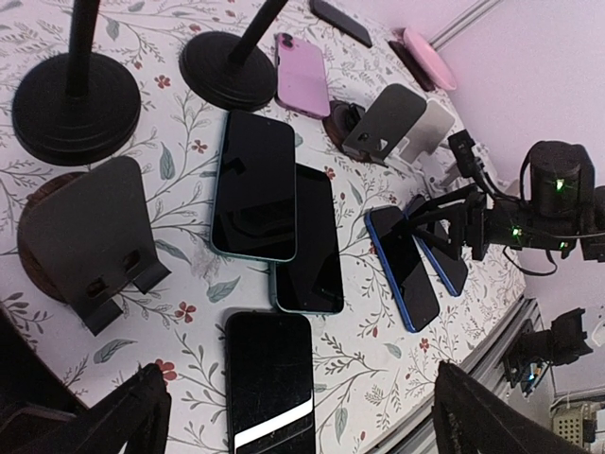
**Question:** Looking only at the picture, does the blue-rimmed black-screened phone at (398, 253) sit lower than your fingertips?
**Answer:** No.

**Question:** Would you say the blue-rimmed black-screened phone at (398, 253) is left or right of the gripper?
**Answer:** Right, judging by the image.

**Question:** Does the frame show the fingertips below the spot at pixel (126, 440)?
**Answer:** No.

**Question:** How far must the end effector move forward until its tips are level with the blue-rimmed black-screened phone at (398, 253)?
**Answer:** About 0.247 m, forward only.

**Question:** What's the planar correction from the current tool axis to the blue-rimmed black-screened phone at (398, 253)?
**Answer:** Move the gripper 0.113 m right and 0.099 m down.

